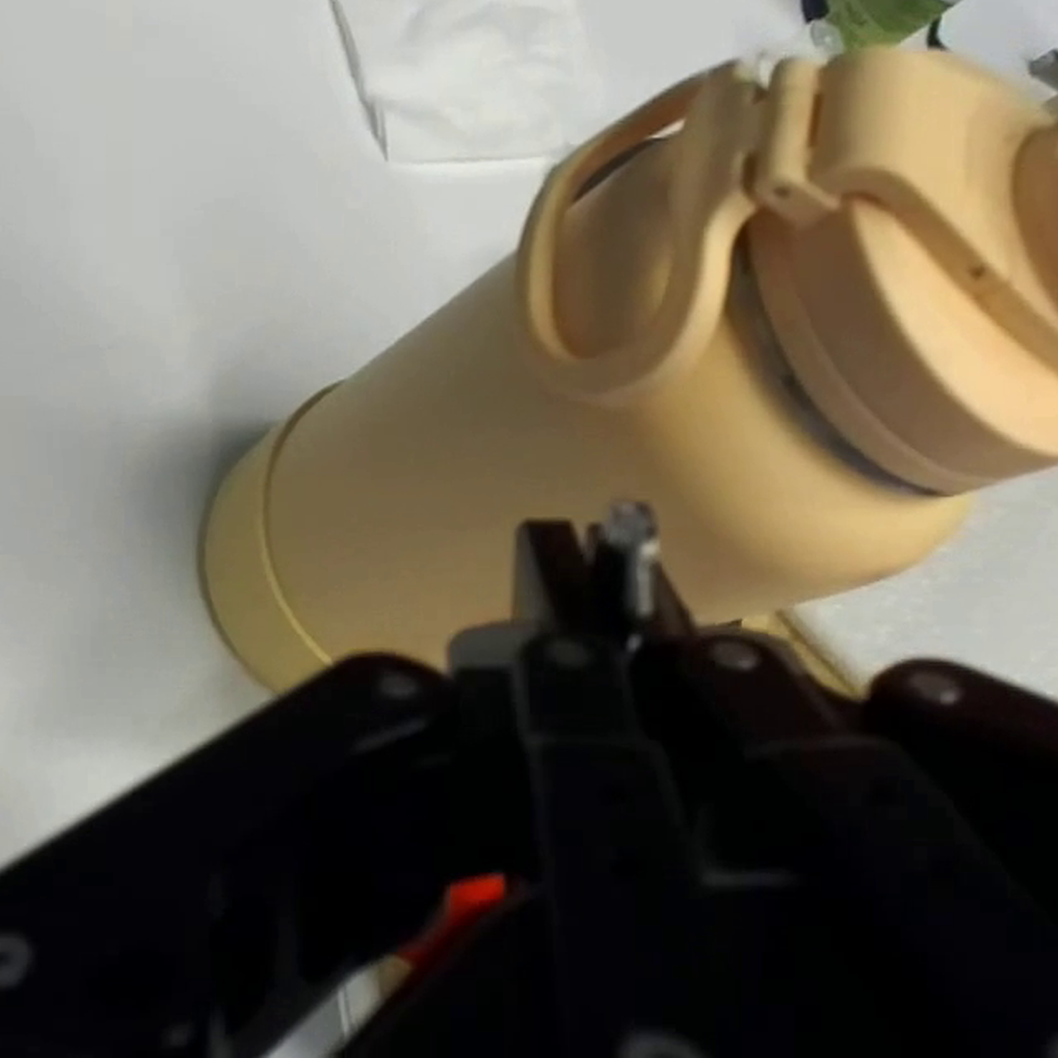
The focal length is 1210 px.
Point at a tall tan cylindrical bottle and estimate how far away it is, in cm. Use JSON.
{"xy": [848, 298], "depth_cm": 17.3}
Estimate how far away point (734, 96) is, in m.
0.186
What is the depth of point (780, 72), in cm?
18.0
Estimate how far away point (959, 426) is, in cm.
17.3
